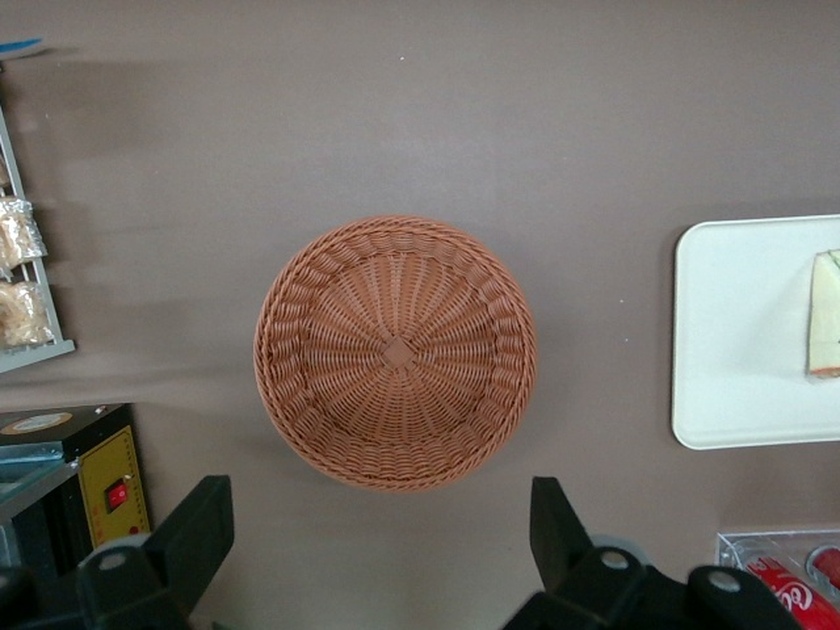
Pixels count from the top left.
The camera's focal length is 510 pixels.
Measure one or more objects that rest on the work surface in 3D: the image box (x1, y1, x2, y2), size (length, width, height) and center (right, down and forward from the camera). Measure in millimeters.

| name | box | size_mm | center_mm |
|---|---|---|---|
| brown wicker basket | [255, 217, 536, 491] | [281, 280, 55] | [-26, 41, 552] |

